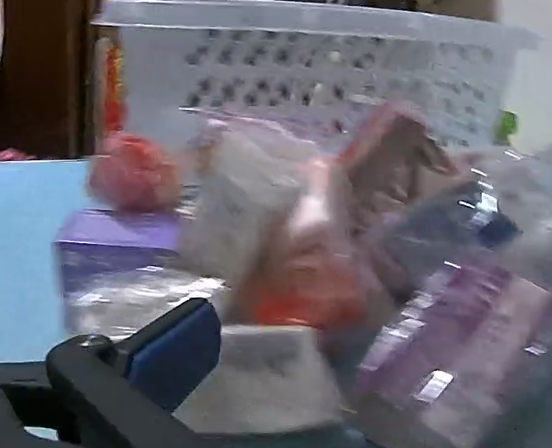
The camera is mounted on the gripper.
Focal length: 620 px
Measured point to point, the surface at <45, 178> and the surface at <304, 412> are 318mm apart.
The camera's distance to the surface at <35, 297> comes out to 278mm.
The real-world distance between the surface at <436, 206> and the surface at <301, 116> is approximately 150mm.
Between the surface at <45, 178> and the surface at <49, 24>, the greater distance from the camera belongs to the surface at <49, 24>.
Along the camera's viewing axis, the surface at <304, 412> is 192mm out.
The surface at <436, 206> lies at roughly 227mm from the camera.
From the camera's viewpoint, the closer of the surface at <549, 267> and the surface at <301, 116> is the surface at <549, 267>.
The straight-line distance between the surface at <35, 297> and the surface at <549, 267> is 230mm.
